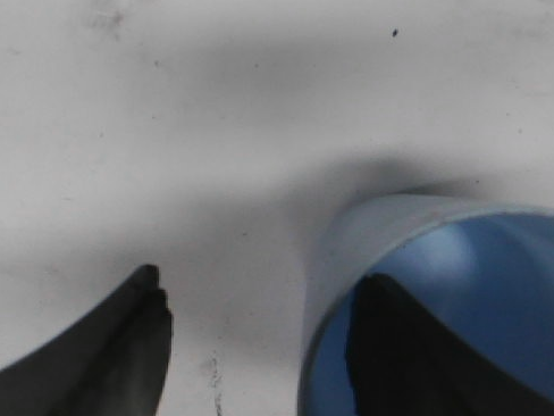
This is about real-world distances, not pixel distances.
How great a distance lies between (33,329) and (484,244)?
0.478 ft

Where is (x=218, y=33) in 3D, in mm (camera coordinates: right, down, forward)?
(-18, -54, 171)

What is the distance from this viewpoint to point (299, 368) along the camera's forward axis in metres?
0.187

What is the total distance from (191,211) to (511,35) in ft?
0.379

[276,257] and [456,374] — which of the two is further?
[276,257]

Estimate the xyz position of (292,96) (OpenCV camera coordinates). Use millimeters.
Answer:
(5, -35, 175)

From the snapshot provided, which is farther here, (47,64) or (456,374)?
(47,64)

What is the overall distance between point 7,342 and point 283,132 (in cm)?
11.2

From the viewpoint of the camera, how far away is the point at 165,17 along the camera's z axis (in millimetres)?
170

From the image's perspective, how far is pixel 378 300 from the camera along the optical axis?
115 millimetres

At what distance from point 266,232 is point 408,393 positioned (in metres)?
0.090

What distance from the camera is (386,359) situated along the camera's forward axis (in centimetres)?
10.8

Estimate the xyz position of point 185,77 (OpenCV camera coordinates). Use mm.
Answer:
(-29, -41, 173)

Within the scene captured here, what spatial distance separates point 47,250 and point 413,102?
126 mm

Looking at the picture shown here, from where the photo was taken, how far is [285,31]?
6.77 inches

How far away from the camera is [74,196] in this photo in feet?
0.579

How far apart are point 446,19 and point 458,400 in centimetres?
13.0

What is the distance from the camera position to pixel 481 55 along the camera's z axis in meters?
0.175

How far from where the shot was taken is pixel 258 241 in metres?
0.181

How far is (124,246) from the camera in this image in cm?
18.0
